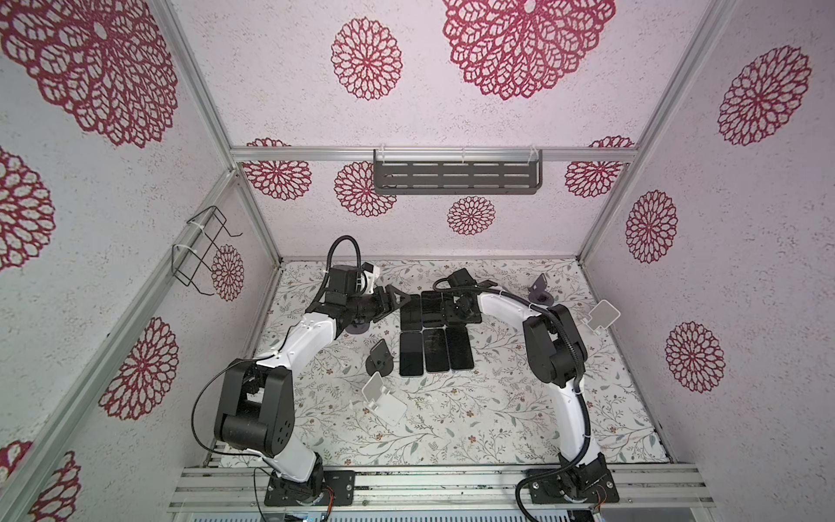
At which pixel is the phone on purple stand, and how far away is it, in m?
(410, 316), 1.080 m
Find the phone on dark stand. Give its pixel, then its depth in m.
(411, 342), 1.001 m
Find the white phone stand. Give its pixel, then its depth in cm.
(392, 409), 87.4 cm
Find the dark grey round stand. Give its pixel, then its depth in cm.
(381, 360), 91.0 cm
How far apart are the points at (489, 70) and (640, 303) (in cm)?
78.9
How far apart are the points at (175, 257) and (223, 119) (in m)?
0.426
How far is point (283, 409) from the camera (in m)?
0.468
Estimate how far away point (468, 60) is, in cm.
78.3
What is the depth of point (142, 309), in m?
0.627
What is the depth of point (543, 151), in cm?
93.1
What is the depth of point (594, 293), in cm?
120.4
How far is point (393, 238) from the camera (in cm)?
119.9
